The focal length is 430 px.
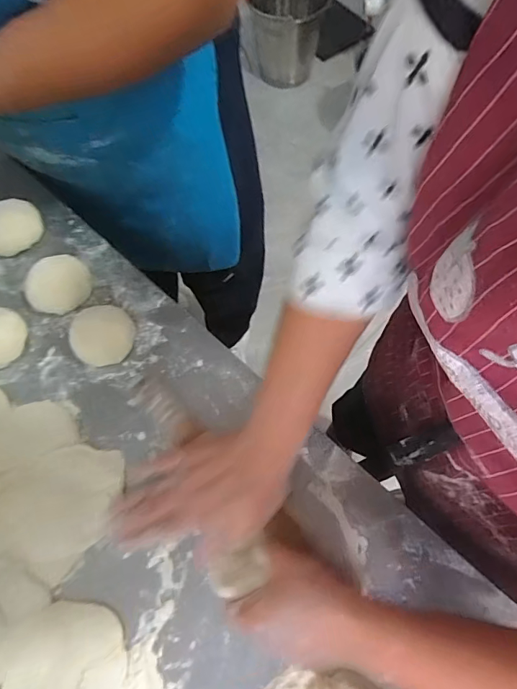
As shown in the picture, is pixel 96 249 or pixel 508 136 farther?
pixel 96 249

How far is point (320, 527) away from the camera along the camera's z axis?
39.4 cm

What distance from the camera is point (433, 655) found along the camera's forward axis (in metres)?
0.23

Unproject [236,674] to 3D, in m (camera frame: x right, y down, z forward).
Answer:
(-0.019, 0.276, 0.339)

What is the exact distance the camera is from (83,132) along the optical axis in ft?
1.75

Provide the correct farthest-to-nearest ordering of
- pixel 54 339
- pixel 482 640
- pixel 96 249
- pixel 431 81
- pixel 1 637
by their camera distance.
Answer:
1. pixel 96 249
2. pixel 54 339
3. pixel 1 637
4. pixel 482 640
5. pixel 431 81

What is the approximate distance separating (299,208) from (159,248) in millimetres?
1015

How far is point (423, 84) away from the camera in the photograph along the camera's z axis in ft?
0.67

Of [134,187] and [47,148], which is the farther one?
[134,187]

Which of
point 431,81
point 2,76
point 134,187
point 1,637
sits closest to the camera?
point 431,81

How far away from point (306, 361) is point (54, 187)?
1.603 ft

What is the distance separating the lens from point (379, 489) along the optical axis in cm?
40.6

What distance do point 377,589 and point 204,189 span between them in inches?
23.06

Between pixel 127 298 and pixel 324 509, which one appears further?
pixel 127 298

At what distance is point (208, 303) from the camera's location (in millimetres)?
1052

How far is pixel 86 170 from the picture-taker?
1.953 feet

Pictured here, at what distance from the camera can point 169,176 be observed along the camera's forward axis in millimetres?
633

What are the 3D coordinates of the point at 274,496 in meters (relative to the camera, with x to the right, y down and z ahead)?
(0.013, 0.127, 0.347)

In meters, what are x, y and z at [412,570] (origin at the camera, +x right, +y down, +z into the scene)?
(0.137, 0.202, 0.369)

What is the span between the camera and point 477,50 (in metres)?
0.17

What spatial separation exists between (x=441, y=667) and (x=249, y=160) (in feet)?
2.73

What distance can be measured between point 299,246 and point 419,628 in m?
0.26

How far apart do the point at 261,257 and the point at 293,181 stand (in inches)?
29.20
